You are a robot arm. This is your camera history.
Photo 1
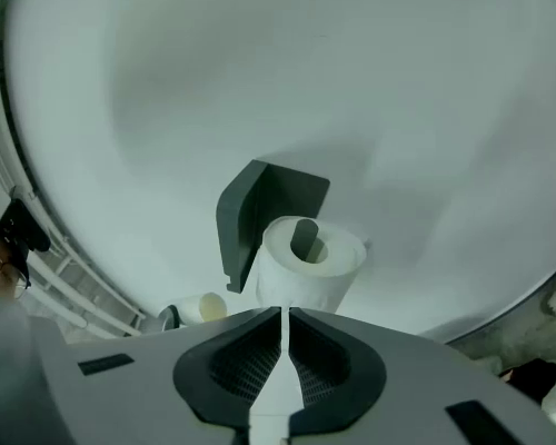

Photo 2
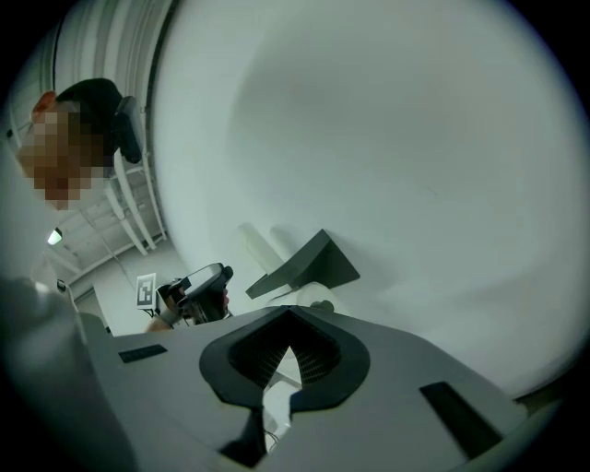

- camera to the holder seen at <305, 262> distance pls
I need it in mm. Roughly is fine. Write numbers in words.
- One hundred fifty-seven millimetres.
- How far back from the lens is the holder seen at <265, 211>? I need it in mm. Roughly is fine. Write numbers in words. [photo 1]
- Two hundred twelve millimetres.
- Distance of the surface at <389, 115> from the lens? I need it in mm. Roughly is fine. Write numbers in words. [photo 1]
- One hundred twenty-two millimetres.
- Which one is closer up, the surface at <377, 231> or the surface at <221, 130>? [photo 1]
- The surface at <221, 130>.
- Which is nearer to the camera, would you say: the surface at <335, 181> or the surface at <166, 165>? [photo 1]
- The surface at <335, 181>.
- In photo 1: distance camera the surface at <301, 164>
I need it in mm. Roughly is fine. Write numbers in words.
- One hundred seventy-seven millimetres.
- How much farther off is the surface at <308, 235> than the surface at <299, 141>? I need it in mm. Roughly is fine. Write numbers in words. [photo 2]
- Fifty-seven millimetres.
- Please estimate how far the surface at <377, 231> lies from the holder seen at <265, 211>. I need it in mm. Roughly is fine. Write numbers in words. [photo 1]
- One hundred fifty-five millimetres.
